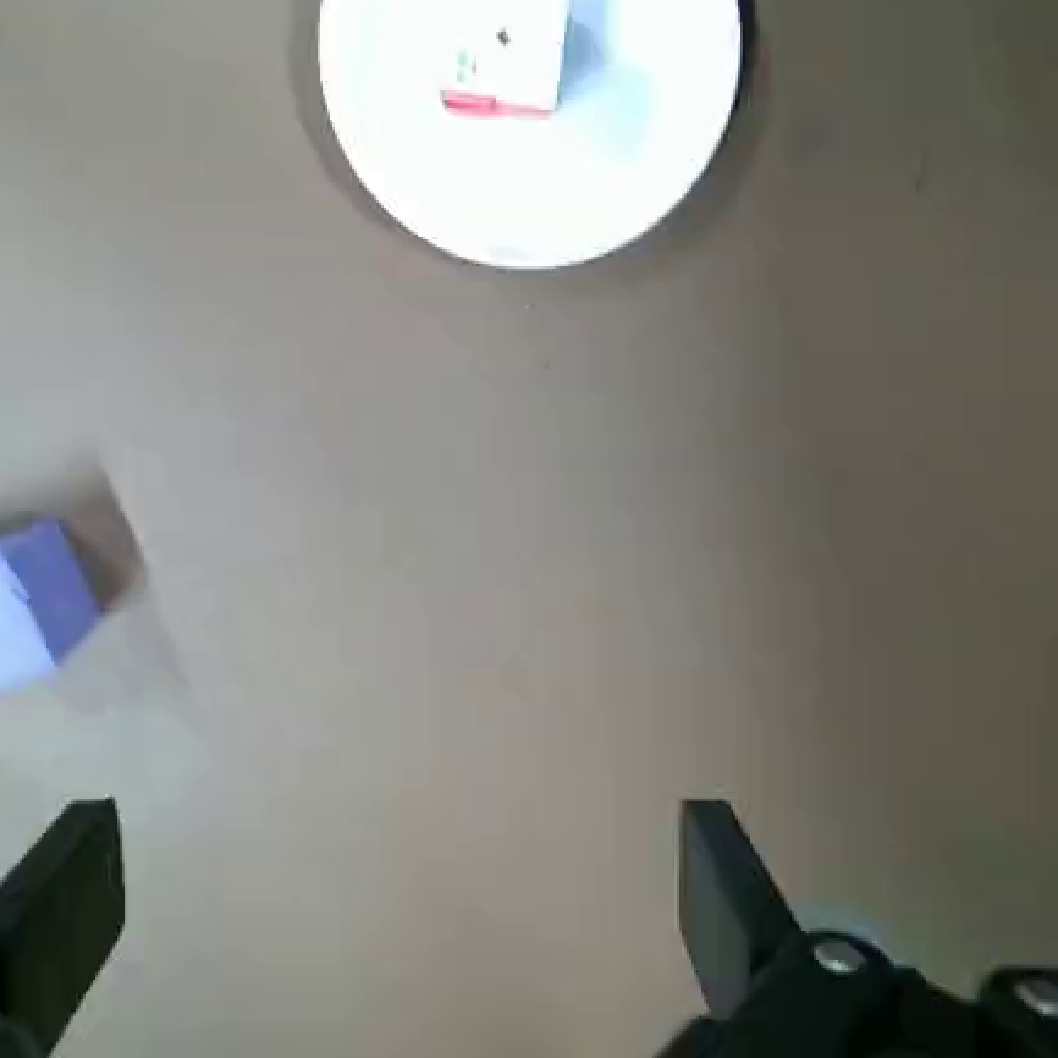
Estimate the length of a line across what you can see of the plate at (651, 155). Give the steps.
Actual size ≈ 18.5 cm
Opposite edges: (321, 78), (741, 78)
Size in the image = 741 - 321 = 420 px
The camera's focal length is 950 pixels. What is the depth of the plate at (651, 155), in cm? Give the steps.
Depth = focal length · actual size / size in the image = 950 · 18.5 / 420 = 41.8 cm
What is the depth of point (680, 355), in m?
0.46
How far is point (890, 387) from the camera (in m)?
0.46
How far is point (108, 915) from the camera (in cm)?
13.5
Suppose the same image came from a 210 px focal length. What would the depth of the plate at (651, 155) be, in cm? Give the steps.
Depth = focal length · actual size / size in the image = 210 · 18.5 / 420 = 9.2 cm
